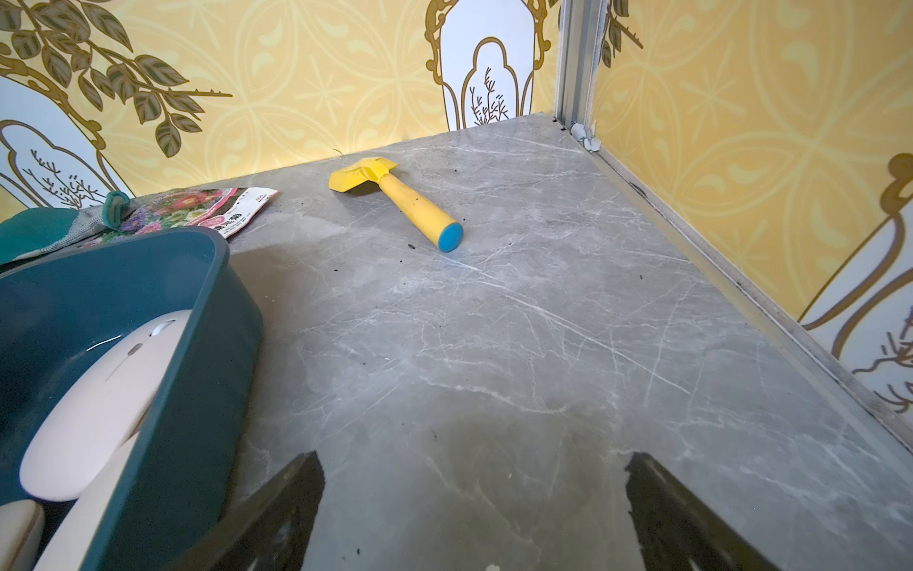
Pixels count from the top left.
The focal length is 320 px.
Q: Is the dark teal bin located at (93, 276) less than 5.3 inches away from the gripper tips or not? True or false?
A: False
